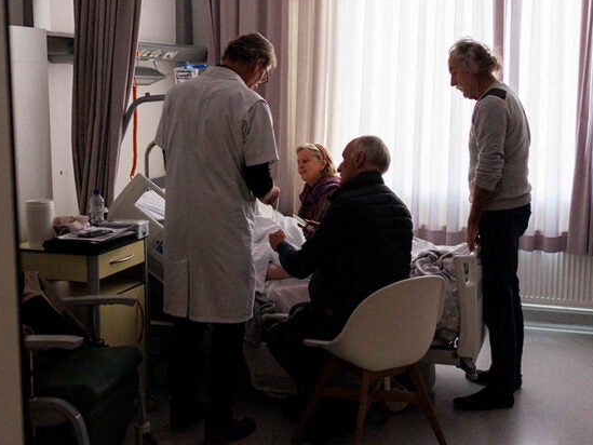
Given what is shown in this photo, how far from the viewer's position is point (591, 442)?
3156 mm

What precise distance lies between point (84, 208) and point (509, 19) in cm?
244

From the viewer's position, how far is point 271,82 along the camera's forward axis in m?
5.00

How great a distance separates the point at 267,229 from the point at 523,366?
1414mm

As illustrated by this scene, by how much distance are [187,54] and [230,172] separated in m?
2.03

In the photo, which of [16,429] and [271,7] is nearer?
[16,429]

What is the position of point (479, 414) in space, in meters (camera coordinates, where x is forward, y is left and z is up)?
(3.46, -0.75, -0.79)

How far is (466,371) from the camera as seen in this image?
3506 mm

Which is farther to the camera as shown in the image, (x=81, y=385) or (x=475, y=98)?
(x=475, y=98)

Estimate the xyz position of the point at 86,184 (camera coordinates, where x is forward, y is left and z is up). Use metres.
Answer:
(3.76, 0.89, 0.16)

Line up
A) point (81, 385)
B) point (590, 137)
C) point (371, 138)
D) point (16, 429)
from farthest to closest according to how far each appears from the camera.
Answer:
1. point (590, 137)
2. point (371, 138)
3. point (81, 385)
4. point (16, 429)

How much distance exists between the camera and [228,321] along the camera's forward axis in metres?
3.10

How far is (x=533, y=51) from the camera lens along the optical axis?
456 centimetres

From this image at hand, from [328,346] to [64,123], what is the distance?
1.82m

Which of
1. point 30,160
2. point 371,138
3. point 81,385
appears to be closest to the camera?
point 81,385

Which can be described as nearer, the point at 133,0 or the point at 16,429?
the point at 16,429

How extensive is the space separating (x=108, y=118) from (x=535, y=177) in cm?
230

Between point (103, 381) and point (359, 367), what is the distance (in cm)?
82

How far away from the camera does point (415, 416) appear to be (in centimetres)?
343

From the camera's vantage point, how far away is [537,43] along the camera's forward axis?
4.55 metres

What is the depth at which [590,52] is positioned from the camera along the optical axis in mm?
4382

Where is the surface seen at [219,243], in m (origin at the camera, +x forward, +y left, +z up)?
(3.07, 0.27, -0.07)

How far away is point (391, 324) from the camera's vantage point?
108 inches
